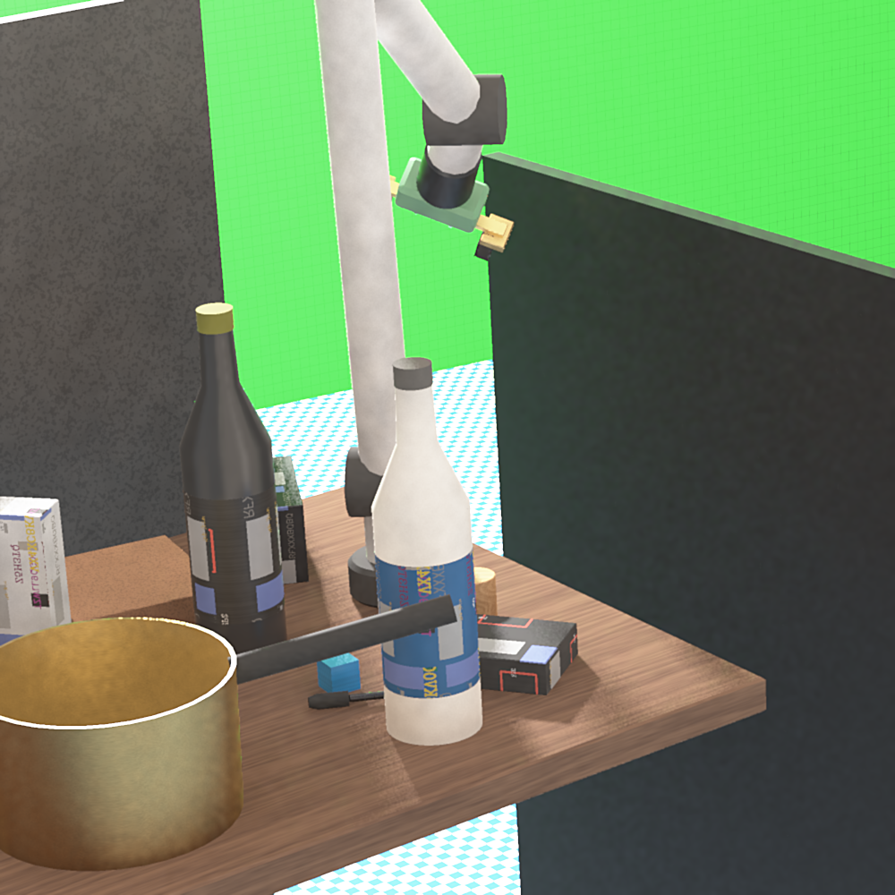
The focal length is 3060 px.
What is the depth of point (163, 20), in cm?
295.1
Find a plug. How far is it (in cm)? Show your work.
Pixel: (340, 699)
Edge pixels: (308, 702), (383, 694)
Size in the image = √((383 − 308)² + (702 − 694)²) = 75 px
Real size ≈ 6.1 cm
Distance = focal length × real size ÷ size in the image = 3060 × 6.1 ÷ 75 = 248.9 cm
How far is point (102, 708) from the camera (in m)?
2.378
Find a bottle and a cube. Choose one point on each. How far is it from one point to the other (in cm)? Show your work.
Bottle: pixel (231, 499), depth ≈ 248.8 cm
Cube: pixel (339, 674), depth ≈ 247.4 cm
Gap in the image plane ≈ 16.6 cm
Depth gap = 248.8 − 247.4 = 1.4 cm
Distance = √(gap in the image plane² + depth gap²) = √(16.6² + 1.4²) = 16.7 cm
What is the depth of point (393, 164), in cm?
572.5
